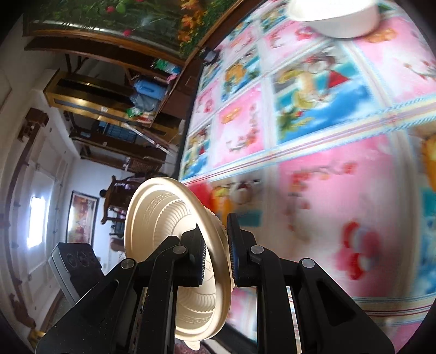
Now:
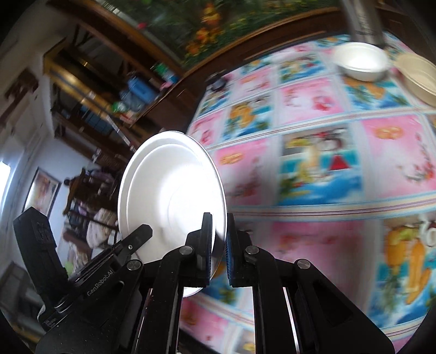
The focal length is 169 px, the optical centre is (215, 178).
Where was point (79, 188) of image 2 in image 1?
[113, 195]
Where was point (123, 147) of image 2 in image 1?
[151, 148]
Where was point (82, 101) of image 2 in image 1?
[99, 118]
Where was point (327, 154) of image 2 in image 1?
[321, 75]
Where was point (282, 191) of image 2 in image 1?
[283, 127]
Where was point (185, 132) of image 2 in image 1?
[192, 110]
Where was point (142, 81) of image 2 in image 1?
[148, 81]
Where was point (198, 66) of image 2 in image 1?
[195, 51]
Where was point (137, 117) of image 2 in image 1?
[154, 116]
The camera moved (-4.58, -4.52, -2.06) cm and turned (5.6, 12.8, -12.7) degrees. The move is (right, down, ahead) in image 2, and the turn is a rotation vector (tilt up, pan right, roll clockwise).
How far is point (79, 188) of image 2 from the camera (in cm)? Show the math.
Match in image 1: (113, 195)
Lens distortion: too large to triangulate
Depth by eye ≈ 98.3 cm
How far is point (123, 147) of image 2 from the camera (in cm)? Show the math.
Match in image 1: (151, 148)
Lens distortion: too large to triangulate
Depth by eye ≈ 338.4 cm
